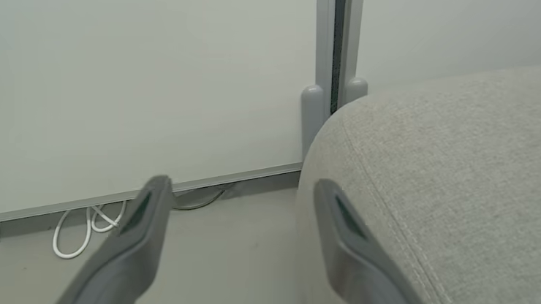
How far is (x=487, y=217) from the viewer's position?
206 millimetres

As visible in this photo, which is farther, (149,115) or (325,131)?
(149,115)

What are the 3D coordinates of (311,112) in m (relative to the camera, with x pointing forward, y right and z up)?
(0.653, 0.071, 0.071)

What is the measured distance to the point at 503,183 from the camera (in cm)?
22.3

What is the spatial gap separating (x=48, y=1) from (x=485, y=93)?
1.752 ft

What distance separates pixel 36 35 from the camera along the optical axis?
488 mm

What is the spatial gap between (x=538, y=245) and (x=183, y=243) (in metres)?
0.58

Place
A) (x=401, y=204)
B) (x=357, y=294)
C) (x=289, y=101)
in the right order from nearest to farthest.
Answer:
(x=357, y=294), (x=401, y=204), (x=289, y=101)

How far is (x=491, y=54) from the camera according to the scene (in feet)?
2.19

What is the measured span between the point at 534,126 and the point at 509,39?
0.49 m

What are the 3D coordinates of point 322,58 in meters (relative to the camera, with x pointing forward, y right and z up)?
(0.608, 0.084, 0.154)

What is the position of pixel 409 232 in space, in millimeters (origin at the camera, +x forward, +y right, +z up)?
(221, 85, -50)

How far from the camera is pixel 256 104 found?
0.63m

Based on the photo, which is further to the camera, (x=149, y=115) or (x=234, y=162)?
(x=234, y=162)

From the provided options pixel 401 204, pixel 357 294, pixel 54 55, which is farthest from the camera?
pixel 54 55

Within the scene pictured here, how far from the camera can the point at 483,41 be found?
64.7 centimetres

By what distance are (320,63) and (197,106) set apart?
0.22 m

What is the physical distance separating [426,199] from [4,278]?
72.6cm

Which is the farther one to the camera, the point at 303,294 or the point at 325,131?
the point at 303,294

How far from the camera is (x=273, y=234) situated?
2.201 feet

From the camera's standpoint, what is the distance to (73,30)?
0.50 m

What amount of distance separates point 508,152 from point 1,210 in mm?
780

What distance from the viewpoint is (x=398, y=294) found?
0.07 meters
